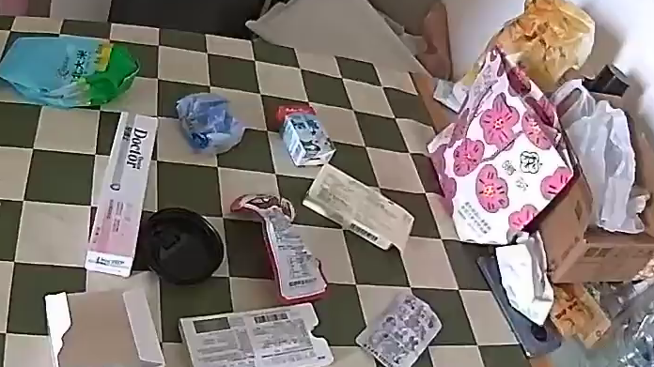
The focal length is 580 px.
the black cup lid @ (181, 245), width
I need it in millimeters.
92 mm.

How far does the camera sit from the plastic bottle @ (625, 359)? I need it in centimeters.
64.1 cm.

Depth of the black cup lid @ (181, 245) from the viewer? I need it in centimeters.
60.8 cm.

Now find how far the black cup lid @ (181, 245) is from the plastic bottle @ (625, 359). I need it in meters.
0.576 m.

